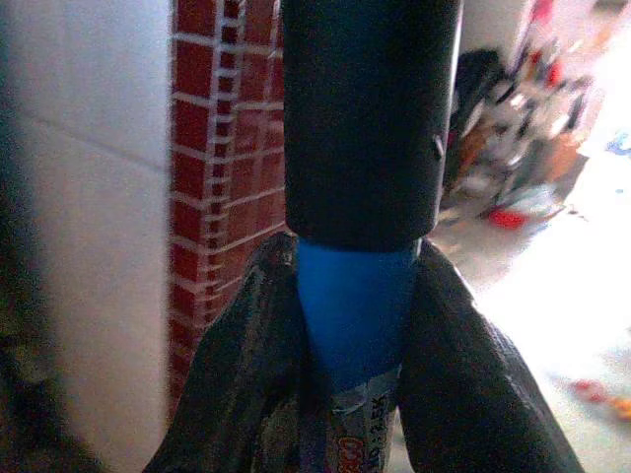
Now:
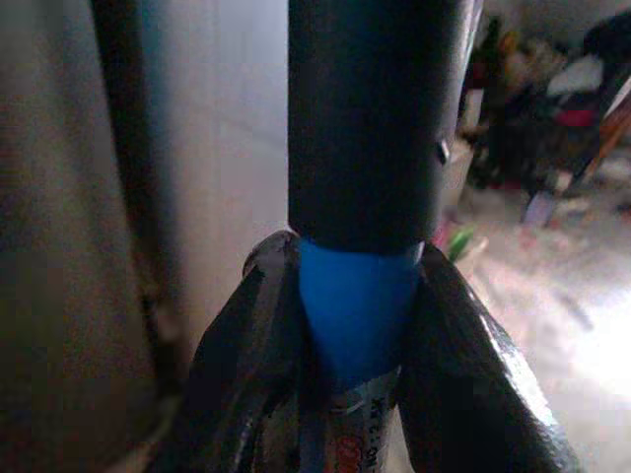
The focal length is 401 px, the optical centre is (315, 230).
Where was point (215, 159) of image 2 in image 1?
[75, 182]
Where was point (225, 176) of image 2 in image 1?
[88, 201]
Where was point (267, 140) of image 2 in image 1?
[129, 161]
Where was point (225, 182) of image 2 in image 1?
[88, 207]
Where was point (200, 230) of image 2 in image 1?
[65, 260]
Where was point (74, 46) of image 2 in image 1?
out of view
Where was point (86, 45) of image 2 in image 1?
out of view
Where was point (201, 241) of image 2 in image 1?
[67, 273]
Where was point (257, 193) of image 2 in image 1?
[123, 216]
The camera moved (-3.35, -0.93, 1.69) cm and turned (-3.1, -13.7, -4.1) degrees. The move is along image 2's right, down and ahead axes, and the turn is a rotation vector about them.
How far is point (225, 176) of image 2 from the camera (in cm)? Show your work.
Match in image 1: (88, 201)
Lens distortion: small
Without the rotation = (88, 201) rotated by (3.1, 13.7, 4.1) degrees = (203, 171)
Disparity in x = 203 − 225 = -22 px
Pixels from centre = 203 − 315 = -112 px
Depth = (focal length × move right − pixels from centre × move ahead) ÷ disparity = (401 × (-3.35) − (-112) × 1.69) ÷ (-22) = (-1343.35 − (-189.28)) ÷ (-22) = -1154.07 ÷ (-22) = 52.5 cm
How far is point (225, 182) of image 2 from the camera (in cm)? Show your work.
Match in image 1: (88, 207)
Lens distortion: small
Without the rotation = (88, 207) rotated by (3.1, 13.7, 4.1) degrees = (203, 177)
Disparity in x = 203 − 225 = -22 px
Pixels from centre = 203 − 315 = -112 px
Depth = (focal length × move right − pixels from centre × move ahead) ÷ disparity = (401 × (-3.35) − (-112) × 1.69) ÷ (-22) = (-1343.35 − (-189.28)) ÷ (-22) = -1154.07 ÷ (-22) = 52.5 cm
